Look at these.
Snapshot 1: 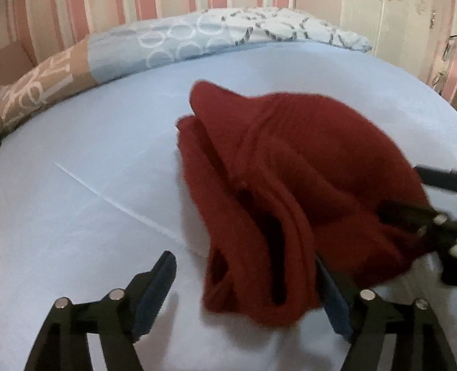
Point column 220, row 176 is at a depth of 5.6 inches.
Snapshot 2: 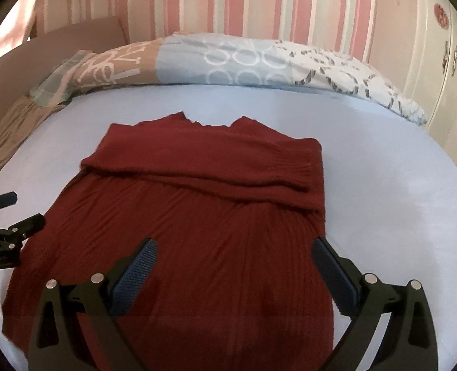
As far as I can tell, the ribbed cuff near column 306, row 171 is 10.0 inches from the camera.
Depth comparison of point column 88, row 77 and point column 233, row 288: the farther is point column 88, row 77.
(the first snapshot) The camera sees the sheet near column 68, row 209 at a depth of 8.5 inches.
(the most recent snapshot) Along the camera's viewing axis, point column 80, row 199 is 8.9 inches out.
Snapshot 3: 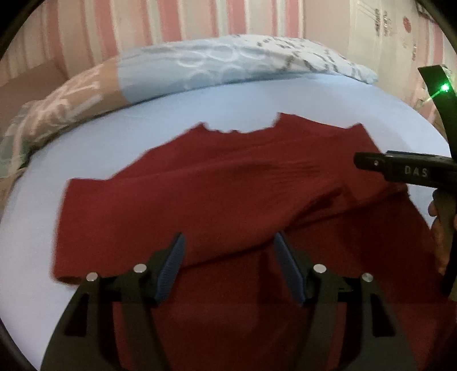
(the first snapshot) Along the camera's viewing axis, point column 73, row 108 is 18.6 inches out.
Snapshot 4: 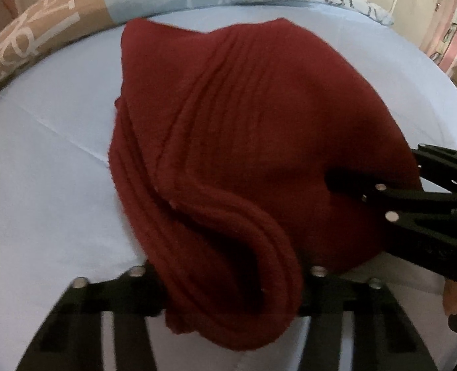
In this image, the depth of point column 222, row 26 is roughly 11.3 inches.
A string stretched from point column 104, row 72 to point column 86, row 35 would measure 11.8 inches.
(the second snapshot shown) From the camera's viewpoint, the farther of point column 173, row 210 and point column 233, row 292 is point column 173, row 210.
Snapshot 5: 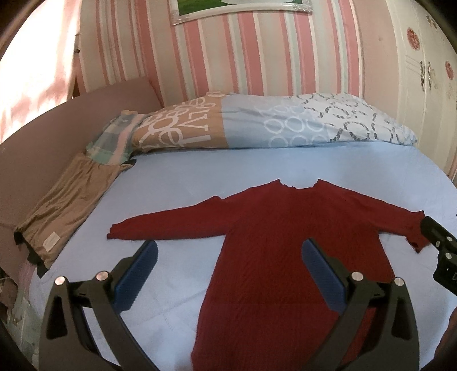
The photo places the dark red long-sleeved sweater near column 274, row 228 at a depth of 16.2 inches.
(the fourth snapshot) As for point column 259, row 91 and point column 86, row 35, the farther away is point column 86, row 35.
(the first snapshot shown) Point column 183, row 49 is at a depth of 22.8 inches.
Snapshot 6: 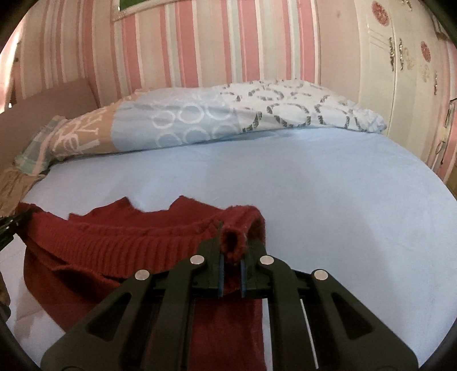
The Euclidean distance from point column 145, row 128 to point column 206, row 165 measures 11.7 inches.
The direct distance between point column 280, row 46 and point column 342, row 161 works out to 51.3 inches.
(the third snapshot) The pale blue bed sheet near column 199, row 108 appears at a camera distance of 14.2 inches.
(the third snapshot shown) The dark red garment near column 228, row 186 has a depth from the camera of 7.0 inches.
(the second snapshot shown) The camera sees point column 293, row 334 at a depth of 4.8 inches.
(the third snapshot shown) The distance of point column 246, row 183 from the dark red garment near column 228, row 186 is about 0.7 inches.
